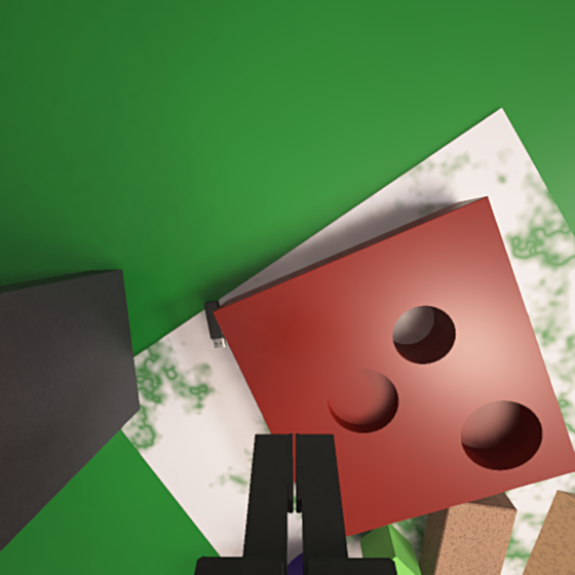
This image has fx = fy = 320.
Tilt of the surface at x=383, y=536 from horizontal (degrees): 90°
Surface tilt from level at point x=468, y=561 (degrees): 0°
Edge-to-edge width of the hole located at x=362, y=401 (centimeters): 4 cm
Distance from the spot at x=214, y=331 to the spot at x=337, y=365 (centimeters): 9 cm
